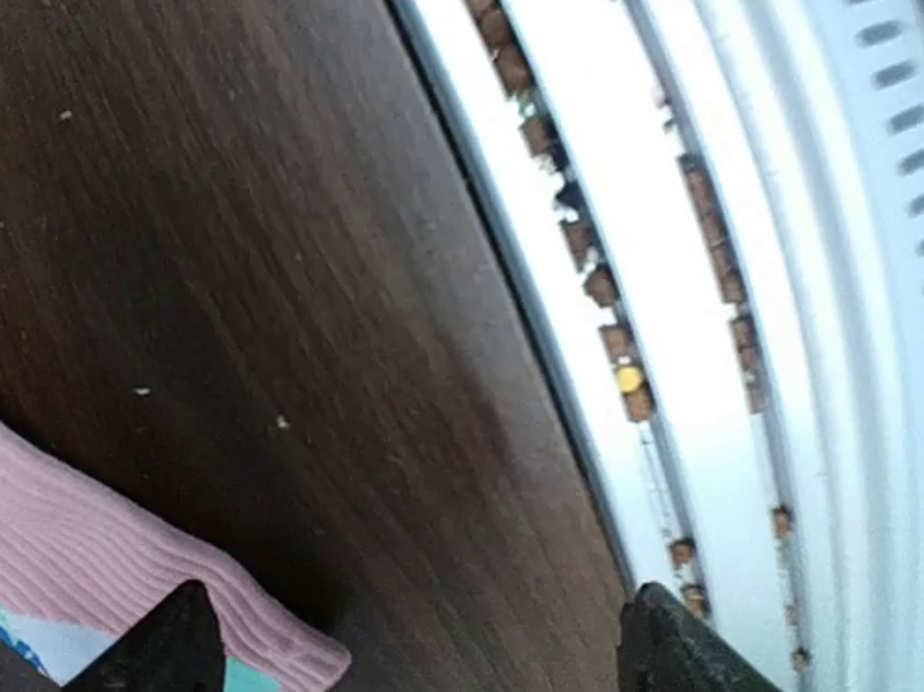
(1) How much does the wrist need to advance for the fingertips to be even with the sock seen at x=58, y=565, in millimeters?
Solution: 27 mm
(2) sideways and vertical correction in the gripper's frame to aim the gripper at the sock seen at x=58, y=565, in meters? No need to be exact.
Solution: 0.09 m to the left, 0.03 m down
